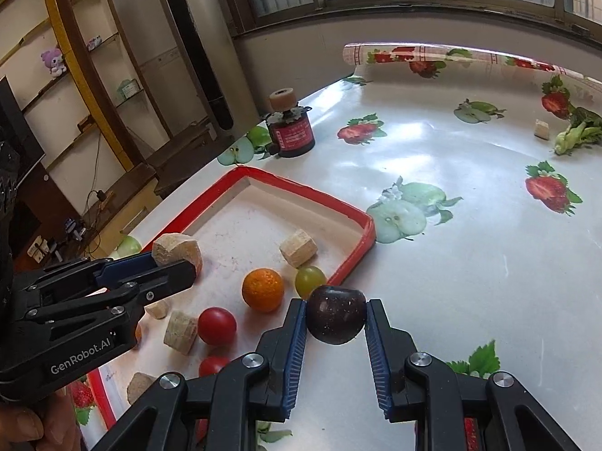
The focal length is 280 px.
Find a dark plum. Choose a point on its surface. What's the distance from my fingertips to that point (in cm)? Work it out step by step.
Where the fingertips would meet: pixel (336, 312), depth ≈ 12.9 cm
Dark plum: pixel (337, 314), depth ≈ 11.7 cm
Ahead = object depth - fingertip depth = 11.7 - 12.9 = -1.2 cm
Right of the fingertips ≈ 0.0 cm
Down from the fingertips ≈ -0.2 cm
Total distance = √(ahead² + right² + down²) = √((-1.2)² + 0.0² + (-0.2)²) = 1.2 cm
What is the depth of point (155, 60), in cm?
143.3
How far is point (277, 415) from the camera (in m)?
0.063
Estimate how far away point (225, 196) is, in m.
0.327
